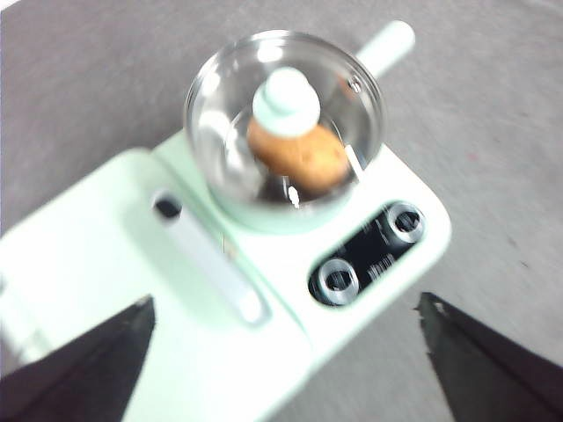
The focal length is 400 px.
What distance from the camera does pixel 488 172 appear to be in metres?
0.463

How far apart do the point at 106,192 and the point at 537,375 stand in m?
0.349

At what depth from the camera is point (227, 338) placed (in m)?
0.322

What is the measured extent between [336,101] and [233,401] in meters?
0.254

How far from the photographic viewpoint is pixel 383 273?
1.214 ft

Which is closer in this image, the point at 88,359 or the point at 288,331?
the point at 88,359

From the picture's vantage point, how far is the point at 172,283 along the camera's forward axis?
33.2 cm

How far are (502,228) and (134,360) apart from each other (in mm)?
438

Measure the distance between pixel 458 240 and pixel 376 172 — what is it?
12.8 cm

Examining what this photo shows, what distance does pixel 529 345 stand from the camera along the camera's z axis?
41.1 cm

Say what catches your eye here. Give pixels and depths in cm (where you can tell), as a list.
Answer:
- steamer (265, 215): 30.9 cm
- potato (299, 158): 31.5 cm
- glass lid (221, 98)

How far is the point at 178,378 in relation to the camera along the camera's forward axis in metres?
0.313

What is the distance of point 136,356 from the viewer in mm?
110

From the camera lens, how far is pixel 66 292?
32.9cm

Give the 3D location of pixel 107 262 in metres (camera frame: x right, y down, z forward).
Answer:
(-0.151, 0.043, 0.336)

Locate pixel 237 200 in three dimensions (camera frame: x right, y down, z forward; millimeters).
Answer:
(-37, -8, 297)

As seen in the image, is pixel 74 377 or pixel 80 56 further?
pixel 80 56

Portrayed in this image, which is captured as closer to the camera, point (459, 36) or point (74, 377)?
point (74, 377)
